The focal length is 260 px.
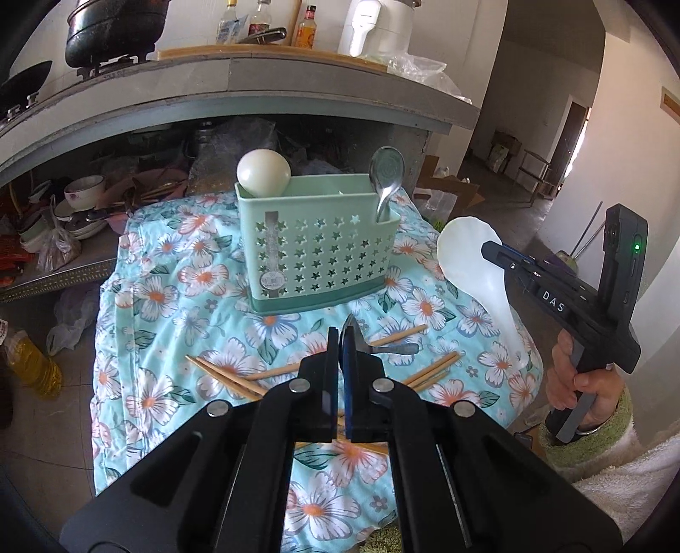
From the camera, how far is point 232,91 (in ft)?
1.01

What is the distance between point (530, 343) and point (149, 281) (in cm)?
55.1

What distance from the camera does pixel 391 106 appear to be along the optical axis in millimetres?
437

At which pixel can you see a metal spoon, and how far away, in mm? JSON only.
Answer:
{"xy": [386, 179], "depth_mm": 296}

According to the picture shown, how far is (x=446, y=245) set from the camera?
0.770ft

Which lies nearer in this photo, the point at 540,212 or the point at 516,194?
the point at 540,212

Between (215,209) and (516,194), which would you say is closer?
(215,209)

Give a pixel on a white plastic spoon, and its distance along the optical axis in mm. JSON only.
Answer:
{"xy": [475, 264], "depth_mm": 227}

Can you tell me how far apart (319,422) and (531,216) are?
134.83 inches

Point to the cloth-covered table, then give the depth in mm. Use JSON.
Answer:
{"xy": [169, 306], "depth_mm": 264}

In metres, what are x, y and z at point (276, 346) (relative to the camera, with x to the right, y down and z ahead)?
(-0.070, 0.080, 0.264)

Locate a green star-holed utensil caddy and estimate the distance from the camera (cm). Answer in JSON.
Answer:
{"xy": [316, 255], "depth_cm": 26.6}

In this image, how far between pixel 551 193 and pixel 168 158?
16.972ft

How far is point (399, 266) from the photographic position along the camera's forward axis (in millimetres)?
380

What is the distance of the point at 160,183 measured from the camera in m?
0.58

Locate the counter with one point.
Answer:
[80,261]

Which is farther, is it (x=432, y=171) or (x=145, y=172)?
(x=432, y=171)

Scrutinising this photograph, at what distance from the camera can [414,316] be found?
32.7 cm

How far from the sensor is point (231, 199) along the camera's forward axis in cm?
47.3

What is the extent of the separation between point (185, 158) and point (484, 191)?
119.07 inches

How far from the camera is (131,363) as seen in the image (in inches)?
7.93

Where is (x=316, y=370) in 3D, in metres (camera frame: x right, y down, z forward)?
(-0.009, 0.036, 0.088)
